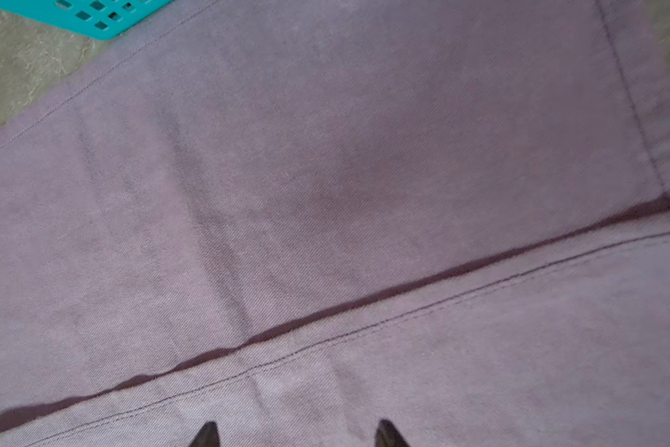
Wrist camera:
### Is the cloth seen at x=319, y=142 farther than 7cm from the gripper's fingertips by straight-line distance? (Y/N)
Y

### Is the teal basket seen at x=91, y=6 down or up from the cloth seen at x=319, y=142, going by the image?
Up

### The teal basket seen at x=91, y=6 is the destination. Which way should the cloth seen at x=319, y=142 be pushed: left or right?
Left

